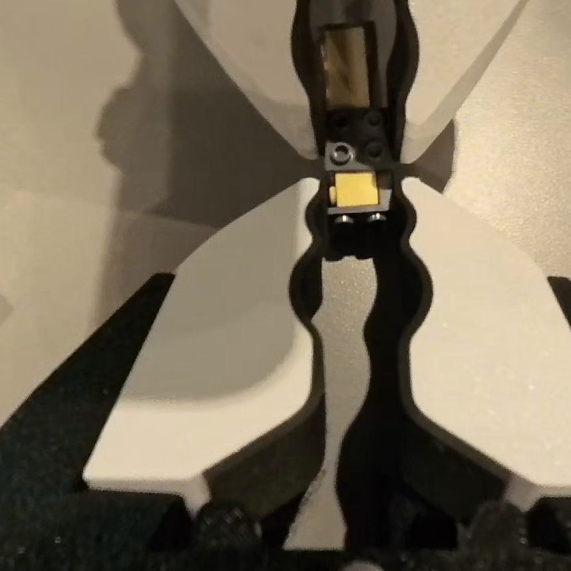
Estimate the distance from the camera to point 292,503.
Answer:
Maybe 13.5 cm.
Could you estimate how far point 408,190 is from the camera?
Answer:
The depth is 11.6 cm.
Along the viewing direction, how far away is point 565,534?
Answer:
It's 5.9 cm away.
